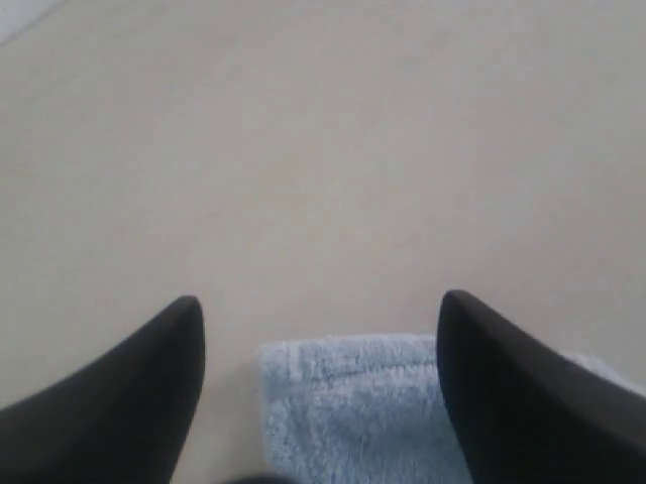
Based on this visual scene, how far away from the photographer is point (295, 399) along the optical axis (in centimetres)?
20.5

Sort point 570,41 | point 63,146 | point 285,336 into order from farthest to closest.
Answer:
point 63,146, point 570,41, point 285,336

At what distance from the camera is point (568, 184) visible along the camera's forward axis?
0.727ft

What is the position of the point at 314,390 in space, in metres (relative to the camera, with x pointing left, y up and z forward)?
(0.003, -0.070, 0.204)

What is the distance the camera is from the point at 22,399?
0.733 feet

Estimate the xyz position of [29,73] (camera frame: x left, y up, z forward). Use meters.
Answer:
(0.176, 0.089, 0.303)

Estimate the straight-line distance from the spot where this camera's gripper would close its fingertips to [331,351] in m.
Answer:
0.10

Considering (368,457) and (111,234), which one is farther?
(111,234)

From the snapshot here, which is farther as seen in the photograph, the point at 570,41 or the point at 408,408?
the point at 570,41

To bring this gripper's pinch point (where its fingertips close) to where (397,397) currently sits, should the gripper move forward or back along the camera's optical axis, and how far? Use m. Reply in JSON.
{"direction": "forward", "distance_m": 0.075}

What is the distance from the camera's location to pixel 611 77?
0.24m

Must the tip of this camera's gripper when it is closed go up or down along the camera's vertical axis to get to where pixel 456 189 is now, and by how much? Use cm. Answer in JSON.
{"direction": "up", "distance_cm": 4.6}

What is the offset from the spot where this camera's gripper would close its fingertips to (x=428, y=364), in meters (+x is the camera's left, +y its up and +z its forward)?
(-0.041, -0.026, 0.080)

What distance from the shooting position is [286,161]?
25.0 centimetres

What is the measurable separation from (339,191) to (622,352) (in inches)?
5.26

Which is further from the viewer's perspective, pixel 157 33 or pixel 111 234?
pixel 157 33

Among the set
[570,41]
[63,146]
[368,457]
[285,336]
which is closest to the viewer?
[368,457]

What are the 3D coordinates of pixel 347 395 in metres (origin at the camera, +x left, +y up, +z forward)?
(-0.011, -0.070, 0.199)

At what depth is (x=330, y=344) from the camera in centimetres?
21.4

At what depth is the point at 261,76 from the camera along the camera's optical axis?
0.27 meters

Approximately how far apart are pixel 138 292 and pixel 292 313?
0.08 meters

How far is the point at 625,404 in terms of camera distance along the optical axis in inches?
2.75

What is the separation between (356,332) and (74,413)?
15.7 centimetres

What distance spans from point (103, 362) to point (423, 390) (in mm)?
140

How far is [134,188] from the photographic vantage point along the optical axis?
10.23 inches

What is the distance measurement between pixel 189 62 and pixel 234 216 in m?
0.10
